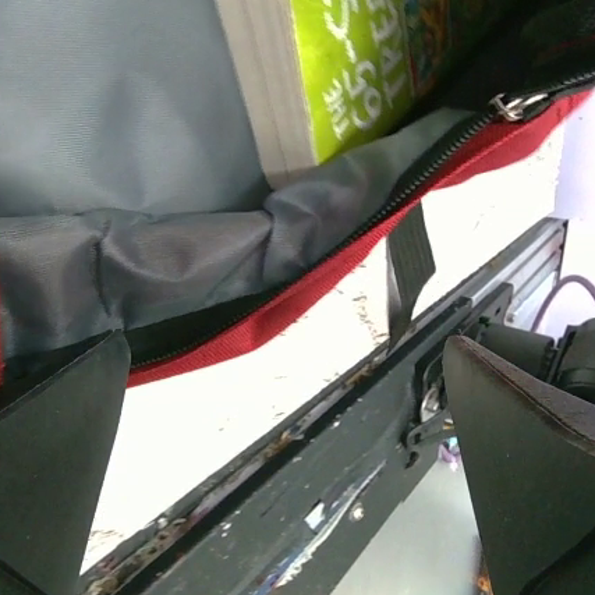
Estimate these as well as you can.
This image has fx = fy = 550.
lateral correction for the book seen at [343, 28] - Right: 0.7 inches.
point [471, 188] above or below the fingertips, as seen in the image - Above.
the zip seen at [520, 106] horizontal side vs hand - Right.
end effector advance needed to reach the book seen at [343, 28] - 3.5 inches.
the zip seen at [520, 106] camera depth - 7.0 inches.
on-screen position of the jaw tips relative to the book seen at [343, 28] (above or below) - Below.
